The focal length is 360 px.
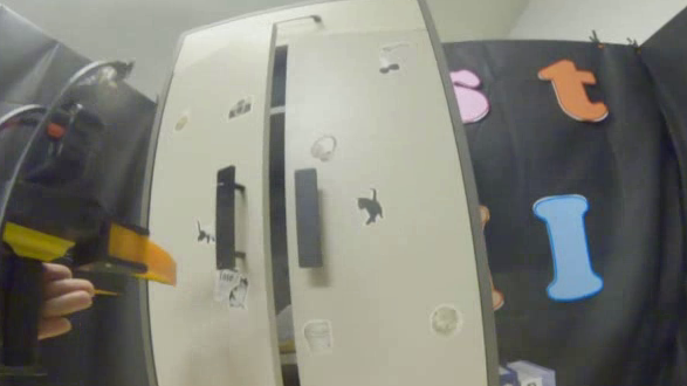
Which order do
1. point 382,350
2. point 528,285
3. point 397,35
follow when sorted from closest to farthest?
point 382,350
point 397,35
point 528,285

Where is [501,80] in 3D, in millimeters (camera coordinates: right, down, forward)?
(461, -442, 971)

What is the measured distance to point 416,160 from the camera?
439 millimetres

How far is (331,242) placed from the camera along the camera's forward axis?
1.360 ft

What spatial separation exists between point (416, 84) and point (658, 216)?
31.99 inches

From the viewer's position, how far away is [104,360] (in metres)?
0.80

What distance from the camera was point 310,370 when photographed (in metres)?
0.35

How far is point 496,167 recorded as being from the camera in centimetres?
89.1

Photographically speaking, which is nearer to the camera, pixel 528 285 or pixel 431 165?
pixel 431 165

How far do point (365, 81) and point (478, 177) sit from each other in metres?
0.52

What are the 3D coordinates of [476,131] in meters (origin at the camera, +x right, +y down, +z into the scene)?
(0.362, -0.218, 0.942)

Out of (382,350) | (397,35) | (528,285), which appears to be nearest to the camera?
(382,350)

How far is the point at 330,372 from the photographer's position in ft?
1.15

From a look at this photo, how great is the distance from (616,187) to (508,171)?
32.8 centimetres

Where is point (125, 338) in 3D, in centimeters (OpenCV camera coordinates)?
(-69.9, 43.7, 84.8)

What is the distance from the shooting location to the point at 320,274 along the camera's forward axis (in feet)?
1.31

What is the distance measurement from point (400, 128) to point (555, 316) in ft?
2.20

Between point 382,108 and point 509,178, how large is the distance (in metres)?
0.55

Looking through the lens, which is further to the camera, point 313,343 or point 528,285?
point 528,285

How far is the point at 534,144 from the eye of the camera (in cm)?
88.0

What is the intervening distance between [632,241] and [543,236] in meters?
0.28

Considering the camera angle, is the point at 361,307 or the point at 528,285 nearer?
the point at 361,307

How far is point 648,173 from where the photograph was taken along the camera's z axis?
727mm
